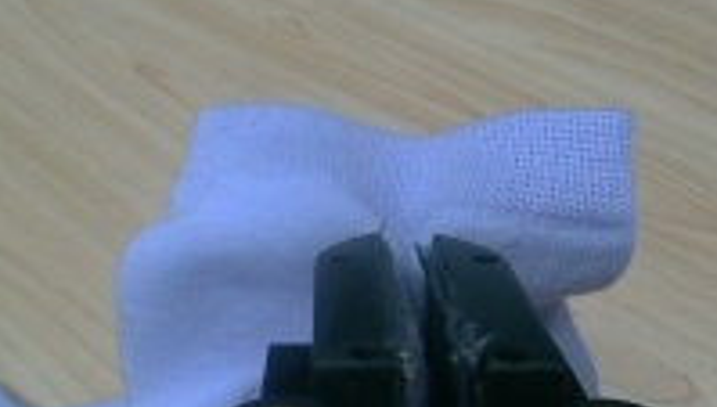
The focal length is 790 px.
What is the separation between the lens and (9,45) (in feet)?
1.20

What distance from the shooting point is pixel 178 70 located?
0.34 meters

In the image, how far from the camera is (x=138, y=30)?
1.193 ft

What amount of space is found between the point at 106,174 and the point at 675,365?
215 millimetres

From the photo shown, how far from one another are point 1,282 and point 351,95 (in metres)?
0.15

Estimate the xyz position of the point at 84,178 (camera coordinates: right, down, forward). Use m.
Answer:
(-0.107, -0.010, 0.305)

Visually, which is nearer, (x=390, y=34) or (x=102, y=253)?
(x=102, y=253)

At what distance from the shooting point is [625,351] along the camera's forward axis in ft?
0.79

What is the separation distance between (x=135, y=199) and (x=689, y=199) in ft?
0.66

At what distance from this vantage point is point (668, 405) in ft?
0.75

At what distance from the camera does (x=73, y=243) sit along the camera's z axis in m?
0.28

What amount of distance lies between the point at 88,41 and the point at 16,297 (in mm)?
141

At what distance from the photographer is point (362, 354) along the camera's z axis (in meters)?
0.08

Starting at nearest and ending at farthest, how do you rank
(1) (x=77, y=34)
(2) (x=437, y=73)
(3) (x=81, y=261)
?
(3) (x=81, y=261) → (2) (x=437, y=73) → (1) (x=77, y=34)

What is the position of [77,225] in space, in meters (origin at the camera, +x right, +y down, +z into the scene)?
(-0.105, 0.008, 0.290)

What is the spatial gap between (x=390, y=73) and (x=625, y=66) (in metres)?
0.09

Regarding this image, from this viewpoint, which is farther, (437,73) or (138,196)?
(437,73)

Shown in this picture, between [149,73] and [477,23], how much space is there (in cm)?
14.4

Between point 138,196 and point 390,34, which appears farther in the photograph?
point 390,34

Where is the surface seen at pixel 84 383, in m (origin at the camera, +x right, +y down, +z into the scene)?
(-0.089, 0.058, 0.246)

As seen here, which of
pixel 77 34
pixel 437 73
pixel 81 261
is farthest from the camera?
pixel 77 34

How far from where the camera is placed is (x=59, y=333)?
0.26 meters

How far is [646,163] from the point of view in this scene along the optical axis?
290mm
